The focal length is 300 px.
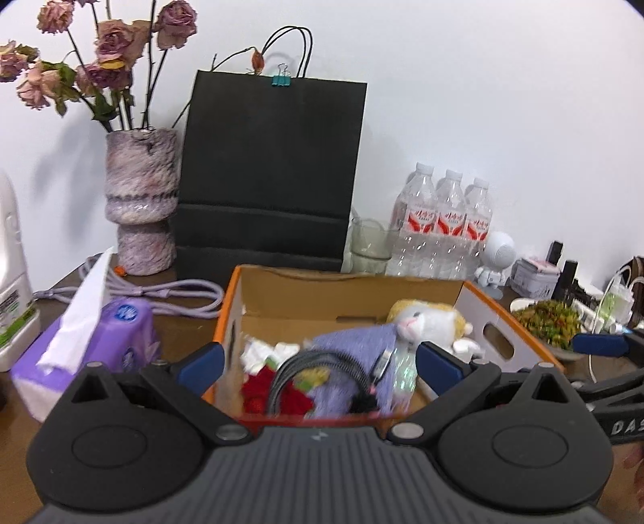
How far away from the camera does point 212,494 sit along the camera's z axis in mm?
39

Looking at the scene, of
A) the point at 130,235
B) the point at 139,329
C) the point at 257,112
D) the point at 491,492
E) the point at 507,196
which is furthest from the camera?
the point at 507,196

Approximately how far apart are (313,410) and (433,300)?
276 millimetres

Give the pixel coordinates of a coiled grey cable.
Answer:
(290,371)

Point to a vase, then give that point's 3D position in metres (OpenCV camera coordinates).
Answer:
(143, 206), at (-0.268, -0.097, 0.394)

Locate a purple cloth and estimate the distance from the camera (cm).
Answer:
(350, 343), 29.3 cm

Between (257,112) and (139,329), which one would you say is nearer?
(139,329)

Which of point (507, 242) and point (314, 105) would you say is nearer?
point (314, 105)

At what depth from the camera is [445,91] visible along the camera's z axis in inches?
18.19

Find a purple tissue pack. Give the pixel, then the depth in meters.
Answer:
(101, 343), 0.186 meters

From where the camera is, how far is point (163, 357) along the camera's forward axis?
0.289 meters

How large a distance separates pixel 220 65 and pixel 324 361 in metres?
0.494

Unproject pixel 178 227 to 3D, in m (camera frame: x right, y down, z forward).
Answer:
(-0.210, -0.063, 0.407)

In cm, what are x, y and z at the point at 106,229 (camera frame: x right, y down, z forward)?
(-44.7, -8.5, 51.1)

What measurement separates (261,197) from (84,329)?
0.979ft

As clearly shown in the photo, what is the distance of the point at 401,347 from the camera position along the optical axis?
0.912 ft

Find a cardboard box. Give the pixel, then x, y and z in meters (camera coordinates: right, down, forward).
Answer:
(342, 292), at (0.029, 0.029, 0.393)

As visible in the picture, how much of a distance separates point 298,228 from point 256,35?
36.1 cm

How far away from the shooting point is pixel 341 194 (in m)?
0.416

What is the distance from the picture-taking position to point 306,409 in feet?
0.682

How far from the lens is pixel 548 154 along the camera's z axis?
0.514 meters

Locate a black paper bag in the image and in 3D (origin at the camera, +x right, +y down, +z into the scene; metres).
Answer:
(270, 173), at (-0.070, -0.135, 0.404)

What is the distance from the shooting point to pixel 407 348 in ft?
0.919
